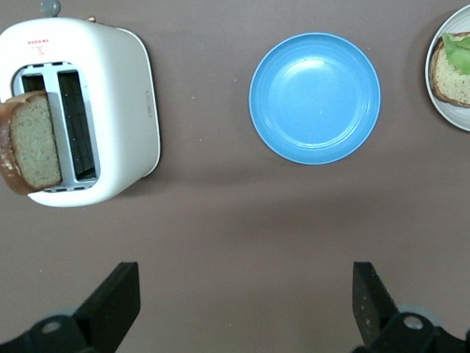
**Question:** Which side of centre would the toaster appear on in a copy of this photo wrongly mirrored left-to-right twice, left or right?
**Answer:** left

**Question:** To drag the toaster toward the centre of the photo, which way should it be pulled, left or right?
**Answer:** right

**Question:** Suppose the plate @ (314, 95) moved straight down the image without any sideways drift. Would it end up in the left half of the frame?
**Answer:** no

**Question:** Hit the plate @ (314, 95) from its right side, as seen in the image: would it move toward the picture's middle?
**Answer:** yes

